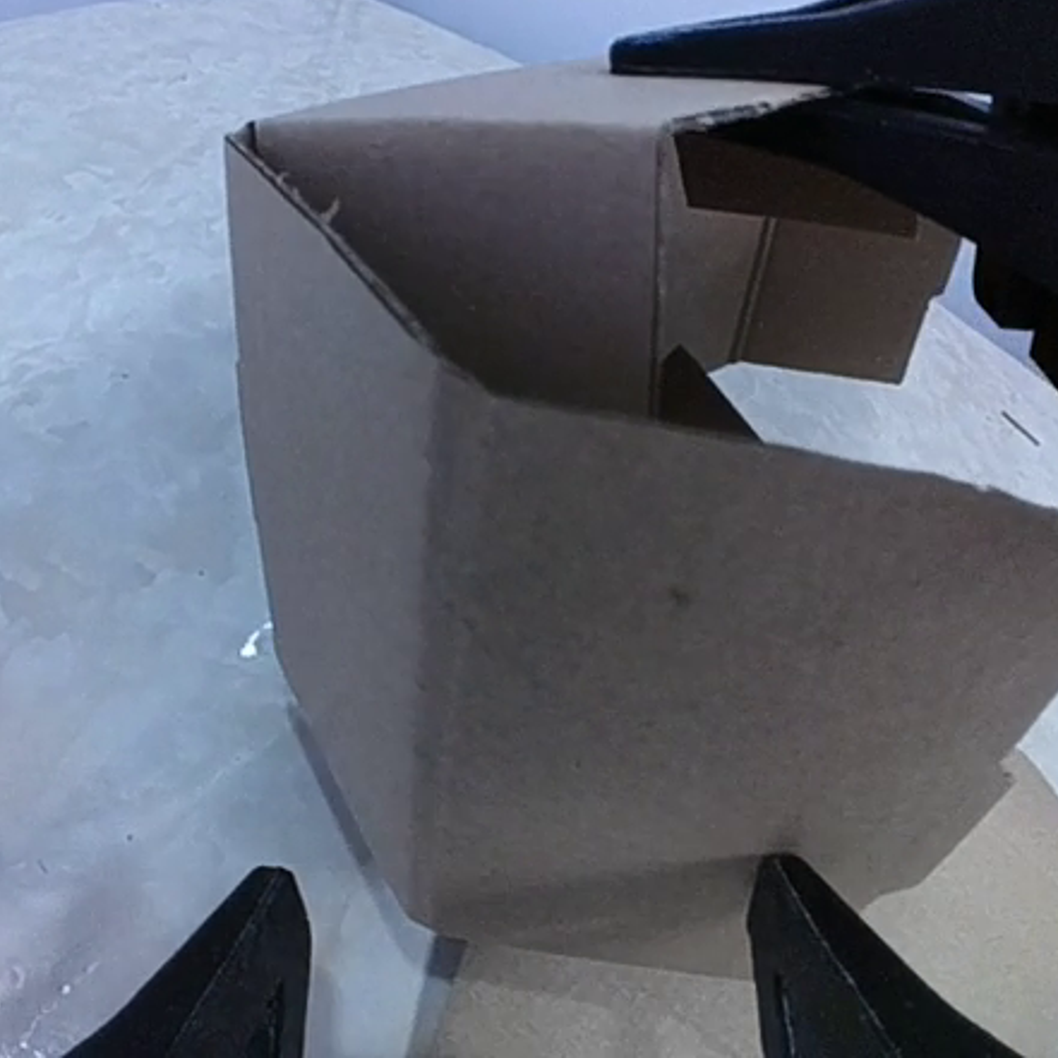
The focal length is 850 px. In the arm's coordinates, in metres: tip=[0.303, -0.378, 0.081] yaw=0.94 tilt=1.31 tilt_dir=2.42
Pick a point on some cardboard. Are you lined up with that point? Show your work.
Cardboard: at (682, 656)
Spot straight below the gripper: (404, 1013)
Offset right in the picture ≈ 0.005 m
Offset up in the picture ≈ 0.014 m
Picture right, in the arm's axes = (cos(yaw), sin(yaw)) = (cos(0.94), sin(0.94)) = (0.590, 0.808)
Picture up, in the arm's axes = (-sin(yaw), cos(yaw)) = (-0.808, 0.590)
Move = offset right * picture right + offset up * picture up = 0.005 * (0.590, 0.808) + 0.014 * (-0.808, 0.590) = (-0.008, 0.012) m
Goal = tip + move = (0.303, -0.378) + (-0.008, 0.012) = (0.295, -0.366) m
Distance to move = sqrt((-0.008)^2 + 0.012^2) = 0.014 m
Lined up (within 0.02 m)? 0.014 < 0.02, so yes
